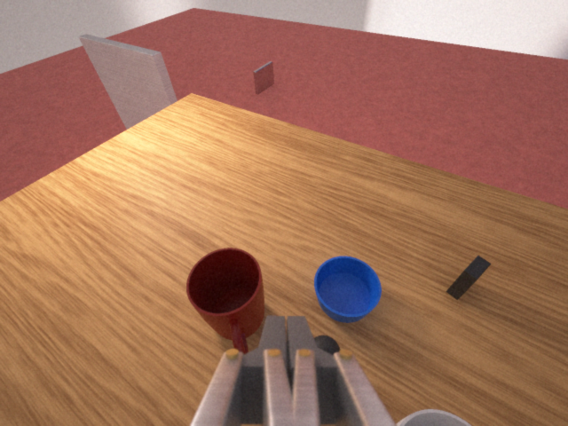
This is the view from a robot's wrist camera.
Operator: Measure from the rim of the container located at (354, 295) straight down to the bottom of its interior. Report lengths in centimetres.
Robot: Approximately 3.2 centimetres
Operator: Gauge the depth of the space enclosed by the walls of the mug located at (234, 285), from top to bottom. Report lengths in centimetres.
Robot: Approximately 9.0 centimetres
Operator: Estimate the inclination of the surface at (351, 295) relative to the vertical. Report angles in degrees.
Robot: Approximately 90°
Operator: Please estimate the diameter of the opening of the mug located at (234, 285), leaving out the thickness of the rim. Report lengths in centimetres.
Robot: Approximately 7.9 centimetres
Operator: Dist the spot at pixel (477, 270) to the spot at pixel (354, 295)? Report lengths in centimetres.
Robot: Approximately 15.5 centimetres
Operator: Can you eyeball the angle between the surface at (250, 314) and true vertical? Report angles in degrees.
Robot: Approximately 2°
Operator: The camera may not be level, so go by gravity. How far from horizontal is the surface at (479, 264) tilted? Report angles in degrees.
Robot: Approximately 0°
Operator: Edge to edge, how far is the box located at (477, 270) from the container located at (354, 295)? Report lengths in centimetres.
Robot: Approximately 9.9 centimetres
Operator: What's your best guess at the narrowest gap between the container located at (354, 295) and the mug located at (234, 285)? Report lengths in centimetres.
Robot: Approximately 6.6 centimetres
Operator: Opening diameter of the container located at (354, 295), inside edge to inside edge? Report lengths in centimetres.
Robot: Approximately 8.1 centimetres
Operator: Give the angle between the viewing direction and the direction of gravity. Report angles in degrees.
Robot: Approximately 42°
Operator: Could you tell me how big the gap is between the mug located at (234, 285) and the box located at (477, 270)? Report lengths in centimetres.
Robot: Approximately 25.0 centimetres
